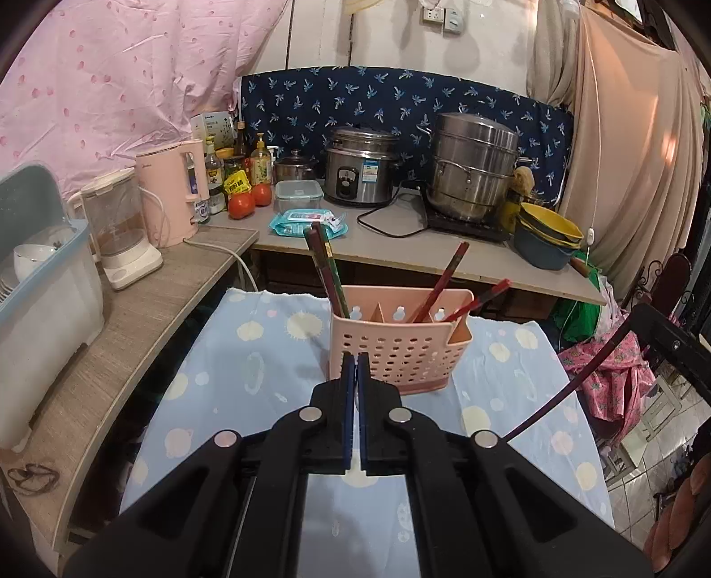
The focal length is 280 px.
Question: What's farther from the viewpoint: pixel (368, 109) or pixel (486, 213)?
(A) pixel (368, 109)
(B) pixel (486, 213)
Answer: (A) pixel (368, 109)

Question: What's farther from the viewpoint: pixel (321, 322) or pixel (372, 416)?
(A) pixel (321, 322)
(B) pixel (372, 416)
Answer: (A) pixel (321, 322)

Question: What's farther from the viewpoint: pixel (269, 119) or pixel (507, 336)?
(A) pixel (269, 119)
(B) pixel (507, 336)
Answer: (A) pixel (269, 119)

Question: How much distance separates the camera from pixel (256, 94)?
(A) 1.482 m
(B) 0.591 m
(C) 0.936 m
Answer: (C) 0.936 m

